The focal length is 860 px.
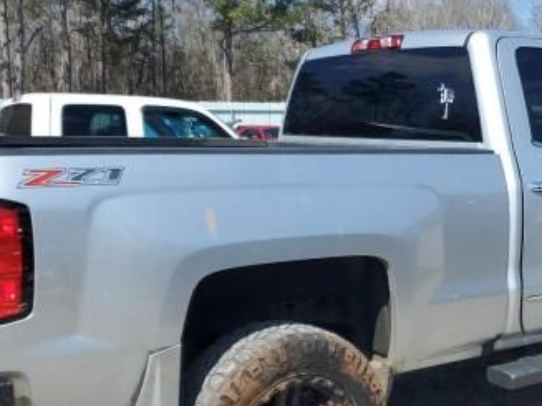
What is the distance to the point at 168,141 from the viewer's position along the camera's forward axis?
14.2 feet

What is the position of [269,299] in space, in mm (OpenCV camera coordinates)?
(-5, 390, 3500)

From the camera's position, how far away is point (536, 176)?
3.80m

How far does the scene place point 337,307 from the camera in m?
3.71

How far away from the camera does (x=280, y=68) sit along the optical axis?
50.9m

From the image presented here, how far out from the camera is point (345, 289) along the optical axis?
3.65 meters

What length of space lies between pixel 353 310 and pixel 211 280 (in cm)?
78

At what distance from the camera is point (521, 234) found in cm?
373

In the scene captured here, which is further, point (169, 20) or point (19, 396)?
point (169, 20)

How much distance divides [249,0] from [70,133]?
100 ft

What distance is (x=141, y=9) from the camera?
4706cm

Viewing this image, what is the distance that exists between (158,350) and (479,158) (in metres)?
1.65

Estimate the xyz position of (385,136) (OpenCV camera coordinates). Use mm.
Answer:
(593, -344, 4440)

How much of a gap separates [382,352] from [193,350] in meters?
0.78

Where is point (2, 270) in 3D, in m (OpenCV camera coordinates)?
(-0.80, 0.20, 2.65)

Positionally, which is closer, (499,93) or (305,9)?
(499,93)

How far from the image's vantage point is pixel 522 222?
3.72 metres

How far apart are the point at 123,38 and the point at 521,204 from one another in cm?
4677

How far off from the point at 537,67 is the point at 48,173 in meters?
2.49

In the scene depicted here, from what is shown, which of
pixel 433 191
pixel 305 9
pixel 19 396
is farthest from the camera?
pixel 305 9

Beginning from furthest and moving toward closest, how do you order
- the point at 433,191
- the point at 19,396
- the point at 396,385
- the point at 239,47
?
the point at 239,47
the point at 396,385
the point at 433,191
the point at 19,396

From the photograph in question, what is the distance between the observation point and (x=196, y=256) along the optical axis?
2.89 metres

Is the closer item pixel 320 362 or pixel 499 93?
pixel 320 362
